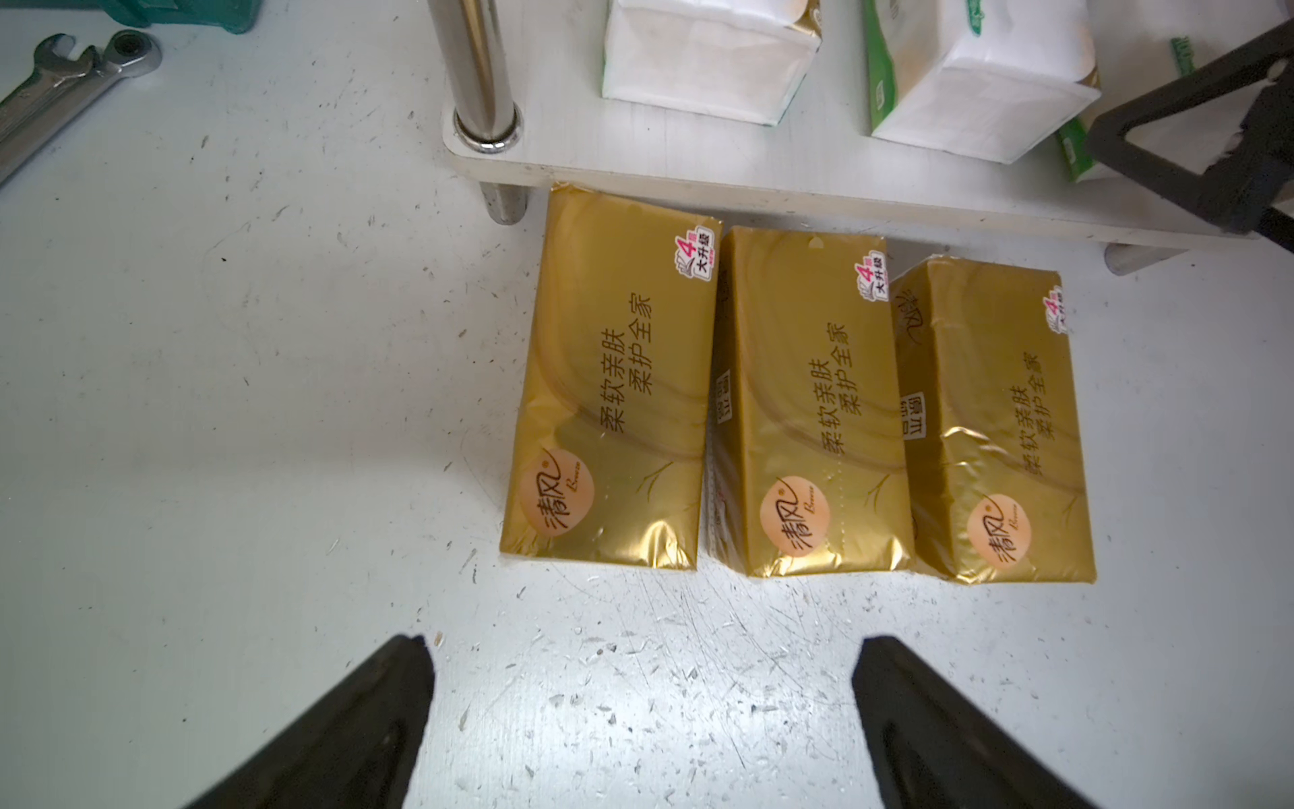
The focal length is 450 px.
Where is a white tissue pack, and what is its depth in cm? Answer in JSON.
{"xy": [712, 57], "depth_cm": 19.7}
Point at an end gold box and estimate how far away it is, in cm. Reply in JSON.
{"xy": [981, 338], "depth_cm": 22.8}
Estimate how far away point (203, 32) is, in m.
0.259
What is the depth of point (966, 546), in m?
0.212
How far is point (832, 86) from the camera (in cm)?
24.6
